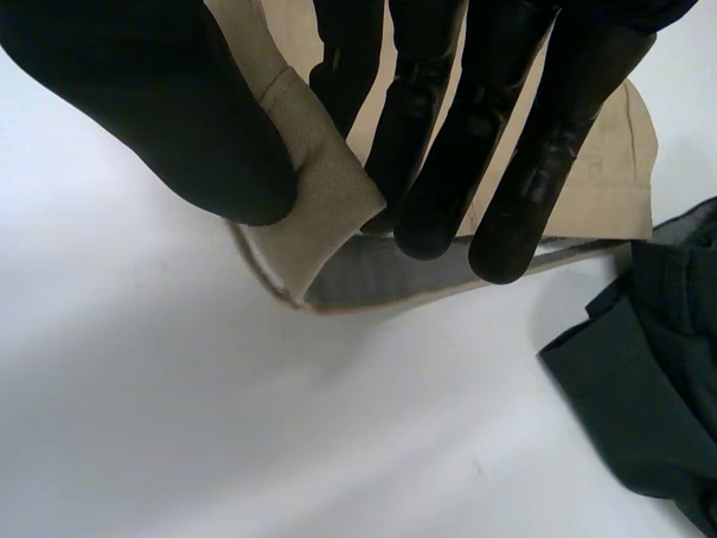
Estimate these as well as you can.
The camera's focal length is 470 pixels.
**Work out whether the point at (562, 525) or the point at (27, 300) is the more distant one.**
The point at (562, 525) is further away.

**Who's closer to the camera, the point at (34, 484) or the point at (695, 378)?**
The point at (34, 484), it seems.

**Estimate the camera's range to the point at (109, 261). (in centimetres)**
Roughly 21.2 centimetres.

